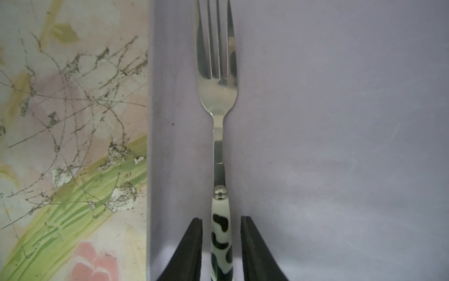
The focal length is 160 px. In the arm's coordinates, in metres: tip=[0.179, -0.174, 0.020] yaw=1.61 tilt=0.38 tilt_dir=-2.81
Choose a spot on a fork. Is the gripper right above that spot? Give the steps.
Fork: pixel (217, 92)
Where the gripper would land: (222, 226)
Error right in the picture ≈ -0.003 m
Error up in the picture ≈ 0.074 m
Picture right, in the arm's axes = (cos(yaw), sin(yaw)) = (cos(1.61), sin(1.61)) = (-0.039, 0.999)
Picture up, in the arm's axes = (-sin(yaw), cos(yaw)) = (-0.999, -0.039)
Move = error right · picture right + error up · picture up = -0.003 · (-0.039, 0.999) + 0.074 · (-0.999, -0.039) = (-0.074, -0.006) m
New position = tip + move = (0.179, -0.174) + (-0.074, -0.006) = (0.105, -0.180) m
Length of the move = √((-0.074)² + (-0.006)²) = 0.074 m
Lined up (within 0.02 m)? 0.074 ≥ 0.02, so no
